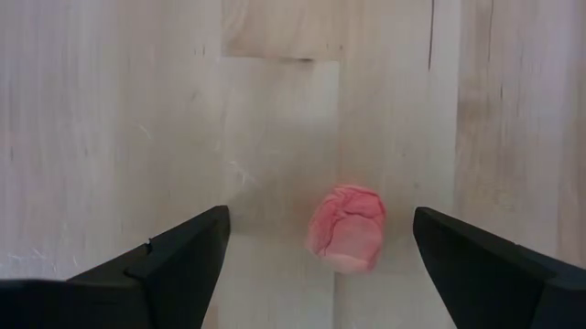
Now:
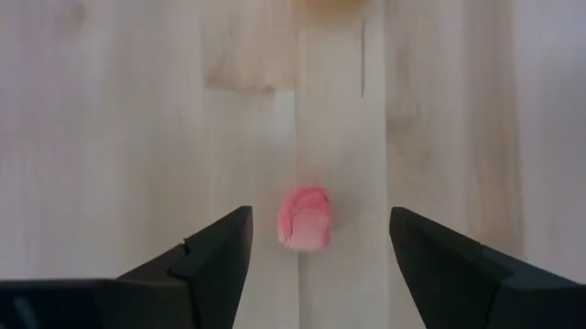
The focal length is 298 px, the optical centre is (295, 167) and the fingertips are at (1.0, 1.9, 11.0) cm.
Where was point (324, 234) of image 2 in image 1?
[372, 251]
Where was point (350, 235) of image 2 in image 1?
[405, 257]
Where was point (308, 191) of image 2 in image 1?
[353, 193]
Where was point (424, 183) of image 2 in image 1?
[505, 193]
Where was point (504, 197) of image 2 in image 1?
out of view
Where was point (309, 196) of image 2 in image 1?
[355, 199]
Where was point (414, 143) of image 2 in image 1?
[494, 139]
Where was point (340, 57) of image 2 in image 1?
[402, 17]
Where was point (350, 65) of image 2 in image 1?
[415, 28]
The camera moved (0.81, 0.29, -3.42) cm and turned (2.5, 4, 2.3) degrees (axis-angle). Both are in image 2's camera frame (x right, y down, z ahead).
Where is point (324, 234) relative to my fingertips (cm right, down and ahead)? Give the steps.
Match in image 1: (372, 251)
Lens distortion: small
With the camera's turn undone = (372, 251) rotated by (-2.5, -4, -2.3) degrees = (355, 261)
Parallax in x = 355 − 324 = 31 px
Pixels from centre = 355 − 295 = 60 px
Depth = (focal length × move right − pixels from centre × move ahead) ÷ parallax = (298 × 0.81 − 60 × (-3.42)) ÷ 31 = (241.38 − (-205.2)) ÷ 31 = 446.58 ÷ 31 = 14.4 cm
Right of the camera = (x − centre x) × depth ÷ focal length = (324 − 295) × 14.4 ÷ 298 = 1.4 cm
Down from the camera = (y − centre y) × depth ÷ focal length = (234 − 167) × 14.4 ÷ 298 = 3.2 cm
From the fingertips = (right, down, depth) − fingertips = (1.4, 3.2, 14.4) − (1.0, 1.9, 11.0) = (0.4, 1.3, 3.4) cm
Between the fingers? no
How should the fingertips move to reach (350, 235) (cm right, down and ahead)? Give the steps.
Match in image 1: (405, 257)
Lens distortion: small
With the camera's turn undone = (405, 257) rotated by (-2.5, -4, -2.3) degrees = (387, 265)
Parallax in x = 387 − 350 = 37 px
Pixels from centre = 387 − 295 = 92 px
Depth = (focal length × move right − pixels from centre × move ahead) ÷ parallax = (298 × 0.81 − 92 × (-3.42)) ÷ 37 = (241.38 − (-314.64)) ÷ 37 = 556.02 ÷ 37 = 15.0 cm
Right of the camera = (x − centre x) × depth ÷ focal length = (350 − 295) × 15.0 ÷ 298 = 2.8 cm
Down from the camera = (y − centre y) × depth ÷ focal length = (235 − 167) × 15.0 ÷ 298 = 3.4 cm
From the fingertips = (right, down, depth) − fingertips = (2.8, 3.4, 15.0) − (1.0, 1.9, 11.0) = (1.8, 1.5, 4.0) cm
Between the fingers? no
